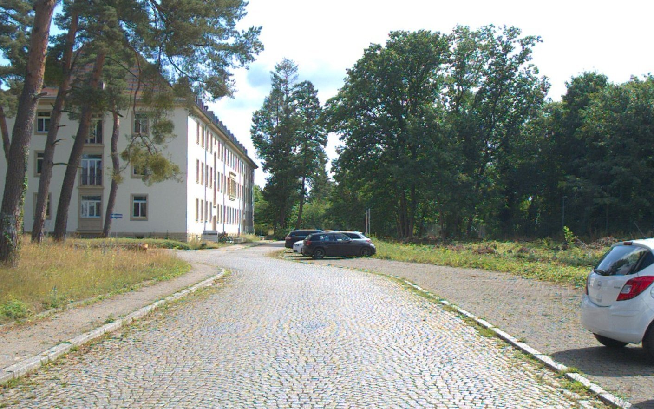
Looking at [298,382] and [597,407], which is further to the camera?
[298,382]

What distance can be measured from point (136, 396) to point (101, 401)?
1.28ft

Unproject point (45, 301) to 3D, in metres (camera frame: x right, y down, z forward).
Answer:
(-4.98, 1.63, 13.39)

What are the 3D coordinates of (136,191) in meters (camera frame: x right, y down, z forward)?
(-16.72, -1.09, 66.54)

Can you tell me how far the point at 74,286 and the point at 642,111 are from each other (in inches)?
2648

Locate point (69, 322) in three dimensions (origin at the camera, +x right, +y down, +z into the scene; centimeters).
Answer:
(-419, 183, 1229)

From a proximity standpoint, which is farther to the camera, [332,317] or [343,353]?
[332,317]

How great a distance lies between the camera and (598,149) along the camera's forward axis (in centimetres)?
7857

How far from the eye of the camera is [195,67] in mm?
35924

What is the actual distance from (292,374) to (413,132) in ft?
233

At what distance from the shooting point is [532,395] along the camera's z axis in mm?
7477

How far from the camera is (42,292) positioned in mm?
14312

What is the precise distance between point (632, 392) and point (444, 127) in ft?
236

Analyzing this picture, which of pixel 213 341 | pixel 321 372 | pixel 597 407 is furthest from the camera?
pixel 213 341

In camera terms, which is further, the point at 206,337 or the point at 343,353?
the point at 206,337

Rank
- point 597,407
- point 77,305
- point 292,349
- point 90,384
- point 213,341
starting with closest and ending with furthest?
point 597,407
point 90,384
point 292,349
point 213,341
point 77,305

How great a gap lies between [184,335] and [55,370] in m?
2.65

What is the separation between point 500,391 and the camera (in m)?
7.57

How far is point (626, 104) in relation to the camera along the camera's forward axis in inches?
2912

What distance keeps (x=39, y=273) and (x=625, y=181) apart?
222 feet

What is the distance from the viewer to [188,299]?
17535 millimetres

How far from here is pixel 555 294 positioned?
62.4ft

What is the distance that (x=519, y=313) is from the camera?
1480 centimetres
